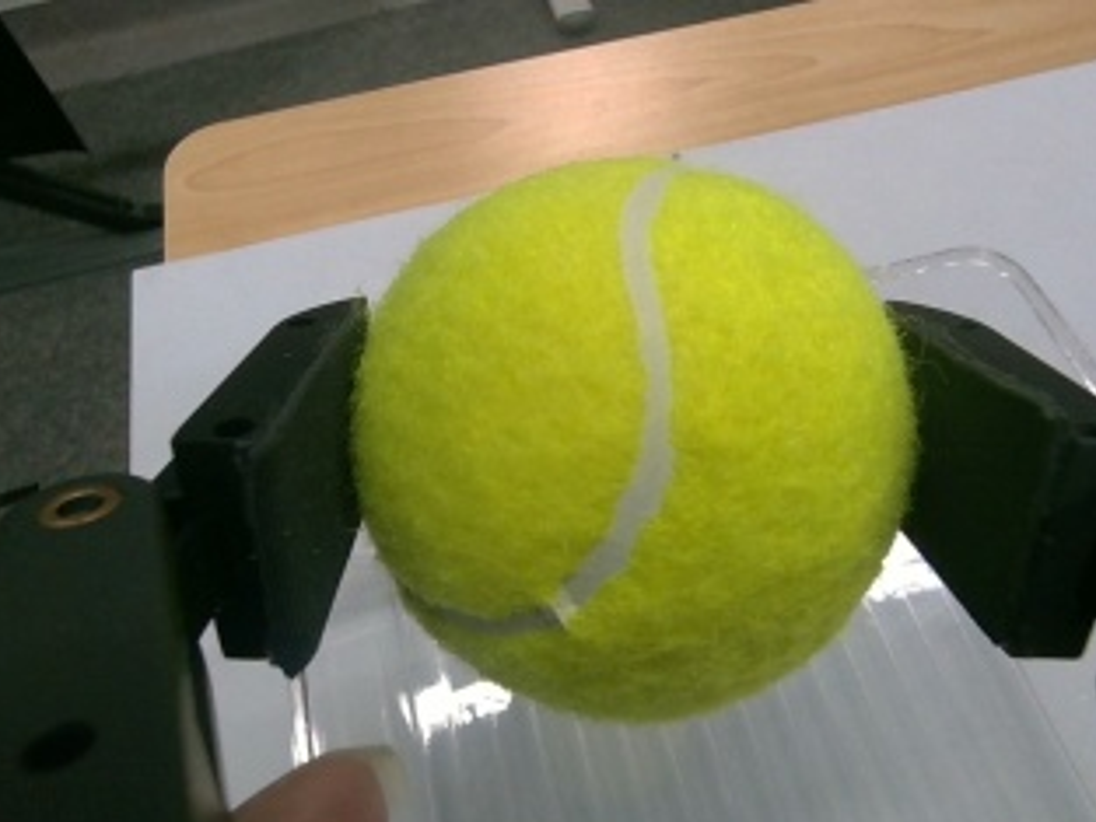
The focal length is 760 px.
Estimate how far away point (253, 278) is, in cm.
26.7
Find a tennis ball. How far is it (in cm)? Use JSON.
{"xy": [632, 411], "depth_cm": 7.7}
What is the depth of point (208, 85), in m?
1.340
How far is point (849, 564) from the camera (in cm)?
8.6
